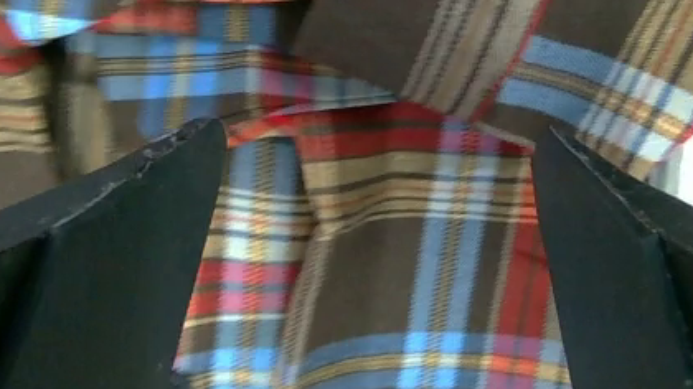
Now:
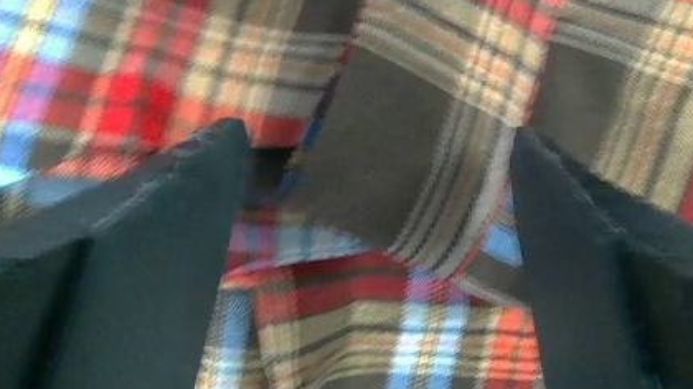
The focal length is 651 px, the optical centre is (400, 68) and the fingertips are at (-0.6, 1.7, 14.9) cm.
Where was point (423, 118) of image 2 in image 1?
out of view
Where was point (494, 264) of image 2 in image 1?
[511, 112]
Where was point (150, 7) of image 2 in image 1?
out of view
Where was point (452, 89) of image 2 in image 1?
out of view
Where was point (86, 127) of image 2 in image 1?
out of view
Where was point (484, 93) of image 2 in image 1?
out of view
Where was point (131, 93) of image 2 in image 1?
out of view
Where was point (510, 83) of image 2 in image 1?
out of view
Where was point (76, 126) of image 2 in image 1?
out of view
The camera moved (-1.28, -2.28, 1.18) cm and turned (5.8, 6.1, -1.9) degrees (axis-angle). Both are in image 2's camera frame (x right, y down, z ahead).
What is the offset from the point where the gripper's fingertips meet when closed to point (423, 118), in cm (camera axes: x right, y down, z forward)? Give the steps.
In image 1: out of view, so can't triangulate
Depth by eye ~ 16.0 cm
Right of the camera = (x - centre x) * depth / focal length = (423 - 400) * 16.0 / 651 = 0.6 cm
Down from the camera = (y - centre y) * depth / focal length = (118 - 68) * 16.0 / 651 = 1.2 cm
From the fingertips = (right, down, depth) - fingertips = (0.6, 1.2, 16.0) - (-0.6, 1.7, 14.9) = (1.2, -0.5, 1.1) cm
Between the fingers? maybe
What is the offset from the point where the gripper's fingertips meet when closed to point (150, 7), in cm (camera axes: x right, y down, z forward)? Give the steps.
In image 1: out of view, so can't triangulate
Depth by eye ~ 16.9 cm
Right of the camera = (x - centre x) * depth / focal length = (150 - 400) * 16.9 / 651 = -6.5 cm
Down from the camera = (y - centre y) * depth / focal length = (7 - 68) * 16.9 / 651 = -1.6 cm
From the fingertips = (right, down, depth) - fingertips = (-6.5, -1.6, 16.9) - (-0.6, 1.7, 14.9) = (-5.9, -3.3, 2.0) cm
Between the fingers? no
